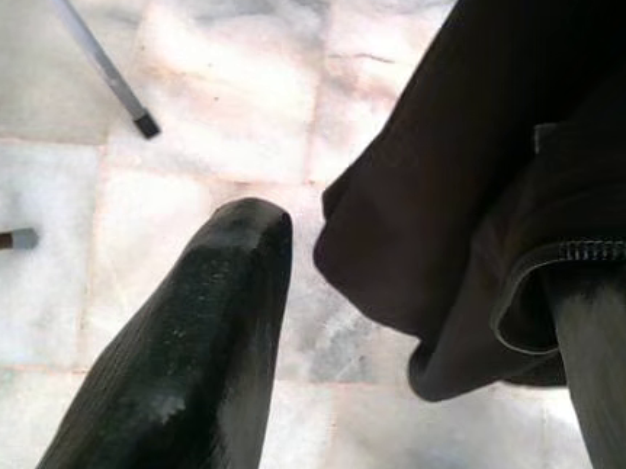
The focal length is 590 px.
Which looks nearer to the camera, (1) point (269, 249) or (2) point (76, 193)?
(1) point (269, 249)

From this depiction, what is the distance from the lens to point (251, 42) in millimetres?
831

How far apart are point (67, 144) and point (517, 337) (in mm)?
803

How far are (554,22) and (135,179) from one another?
74.5 cm

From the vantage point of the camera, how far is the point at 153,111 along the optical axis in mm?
809

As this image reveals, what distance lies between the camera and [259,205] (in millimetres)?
96

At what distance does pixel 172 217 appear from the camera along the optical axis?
0.773m

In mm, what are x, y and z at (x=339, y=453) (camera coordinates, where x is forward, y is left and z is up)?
(699, -32, -253)

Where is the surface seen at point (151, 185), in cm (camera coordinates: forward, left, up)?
(78.3, 20.6, 6.6)

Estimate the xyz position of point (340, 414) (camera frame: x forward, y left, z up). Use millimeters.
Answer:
(709, -35, -211)

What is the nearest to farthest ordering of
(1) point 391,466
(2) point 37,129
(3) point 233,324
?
(3) point 233,324 → (1) point 391,466 → (2) point 37,129

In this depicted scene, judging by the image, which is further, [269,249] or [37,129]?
[37,129]

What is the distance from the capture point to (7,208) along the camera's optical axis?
0.785 metres

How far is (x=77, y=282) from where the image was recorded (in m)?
0.760

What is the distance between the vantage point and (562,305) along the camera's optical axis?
0.080m

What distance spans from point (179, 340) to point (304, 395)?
0.679m

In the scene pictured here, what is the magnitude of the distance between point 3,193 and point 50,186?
0.188ft

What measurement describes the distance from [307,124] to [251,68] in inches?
4.52

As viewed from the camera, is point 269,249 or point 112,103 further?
point 112,103

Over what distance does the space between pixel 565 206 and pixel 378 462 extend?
0.676 metres

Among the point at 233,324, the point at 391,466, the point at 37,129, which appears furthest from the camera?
the point at 37,129

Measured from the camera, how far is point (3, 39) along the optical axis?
2.795ft

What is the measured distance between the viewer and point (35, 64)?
0.837 meters
